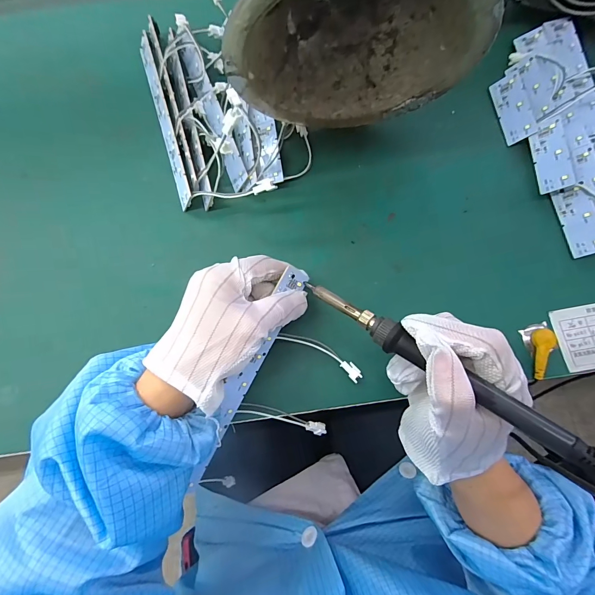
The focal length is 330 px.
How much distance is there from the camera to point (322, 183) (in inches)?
12.35

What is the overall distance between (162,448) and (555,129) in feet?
1.30

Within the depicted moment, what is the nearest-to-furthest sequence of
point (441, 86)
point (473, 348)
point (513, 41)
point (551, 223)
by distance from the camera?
1. point (473, 348)
2. point (441, 86)
3. point (551, 223)
4. point (513, 41)

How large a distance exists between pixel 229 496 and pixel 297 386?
0.26 meters

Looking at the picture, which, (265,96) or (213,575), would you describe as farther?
(213,575)

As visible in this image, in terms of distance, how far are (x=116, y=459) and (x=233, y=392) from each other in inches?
3.49

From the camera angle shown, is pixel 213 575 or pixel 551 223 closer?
pixel 551 223

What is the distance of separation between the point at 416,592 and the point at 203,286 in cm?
27.0

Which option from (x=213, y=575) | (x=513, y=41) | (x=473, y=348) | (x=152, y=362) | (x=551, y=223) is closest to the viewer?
(x=473, y=348)

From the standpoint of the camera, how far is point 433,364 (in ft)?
0.62

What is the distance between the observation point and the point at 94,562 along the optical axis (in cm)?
21.0

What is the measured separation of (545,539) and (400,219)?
0.27m

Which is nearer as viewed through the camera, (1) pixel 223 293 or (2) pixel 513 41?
(1) pixel 223 293

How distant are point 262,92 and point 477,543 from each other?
1.269 ft

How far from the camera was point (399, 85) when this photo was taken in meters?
0.28

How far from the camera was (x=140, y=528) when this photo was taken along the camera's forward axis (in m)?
0.20

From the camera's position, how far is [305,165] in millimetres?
317

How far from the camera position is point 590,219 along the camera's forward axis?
10.87 inches

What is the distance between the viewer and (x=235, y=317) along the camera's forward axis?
21.7 centimetres

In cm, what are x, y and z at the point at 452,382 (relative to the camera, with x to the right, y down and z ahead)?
(8.5, 4.6, 18.2)

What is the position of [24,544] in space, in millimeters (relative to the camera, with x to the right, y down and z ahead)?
(-169, 153, 206)

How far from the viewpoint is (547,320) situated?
0.28 meters

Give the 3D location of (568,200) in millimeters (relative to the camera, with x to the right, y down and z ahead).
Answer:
(234, -83, 287)
